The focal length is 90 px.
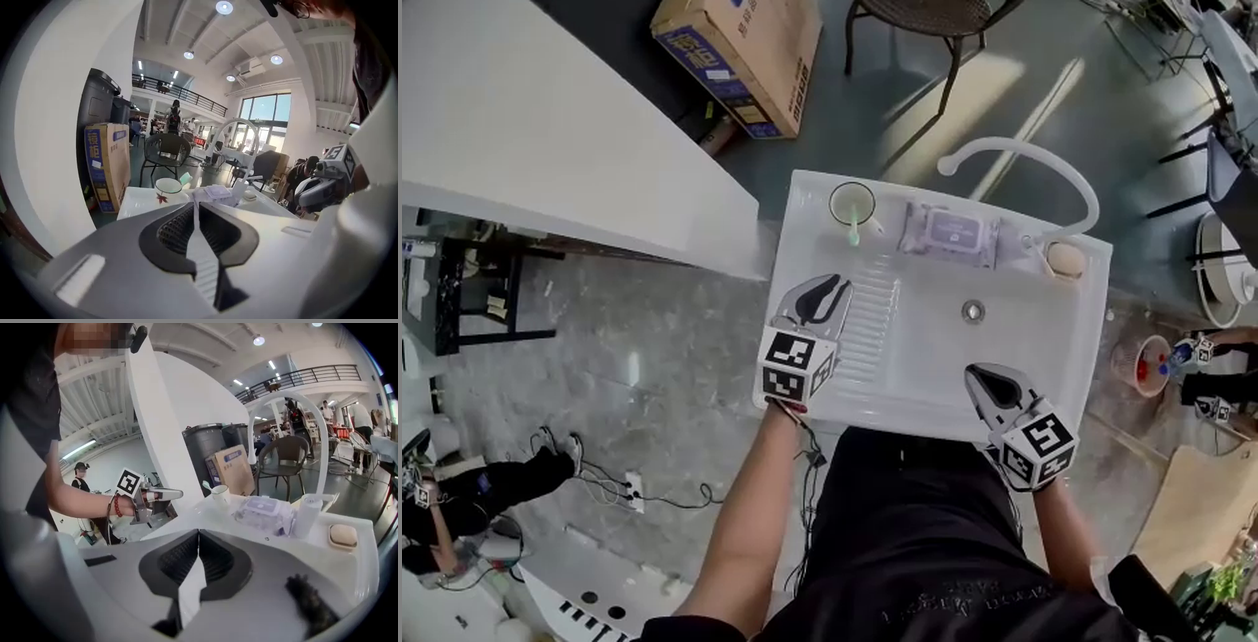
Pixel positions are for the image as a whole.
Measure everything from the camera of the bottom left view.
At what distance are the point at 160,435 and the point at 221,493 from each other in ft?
1.762

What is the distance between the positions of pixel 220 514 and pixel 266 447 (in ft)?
3.551

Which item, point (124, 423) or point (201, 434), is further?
point (124, 423)

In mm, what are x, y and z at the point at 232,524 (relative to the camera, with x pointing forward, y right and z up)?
(315, 116, -152)

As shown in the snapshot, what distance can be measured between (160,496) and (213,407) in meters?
2.673

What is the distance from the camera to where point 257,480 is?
37.77 inches

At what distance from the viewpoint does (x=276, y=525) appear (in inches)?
7.52

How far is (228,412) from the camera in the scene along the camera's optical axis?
2393mm

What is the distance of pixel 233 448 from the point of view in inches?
40.96

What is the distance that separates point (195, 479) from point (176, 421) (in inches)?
18.49

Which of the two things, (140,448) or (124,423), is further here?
(140,448)

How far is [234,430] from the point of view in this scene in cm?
139.5

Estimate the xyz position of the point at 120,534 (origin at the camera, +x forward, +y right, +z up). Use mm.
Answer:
(1704, -1952, -1267)

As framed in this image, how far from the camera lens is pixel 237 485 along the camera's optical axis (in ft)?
3.379

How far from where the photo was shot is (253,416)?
20.4 centimetres

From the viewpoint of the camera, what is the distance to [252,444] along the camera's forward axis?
26.1cm

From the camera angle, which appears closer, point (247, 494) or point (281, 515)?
point (281, 515)

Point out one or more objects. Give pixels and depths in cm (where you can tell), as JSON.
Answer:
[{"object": "cup", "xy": [221, 495], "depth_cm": 37.2}, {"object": "toothbrush", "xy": [206, 487], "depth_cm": 34.0}, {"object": "white bottle", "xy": [307, 516]}]
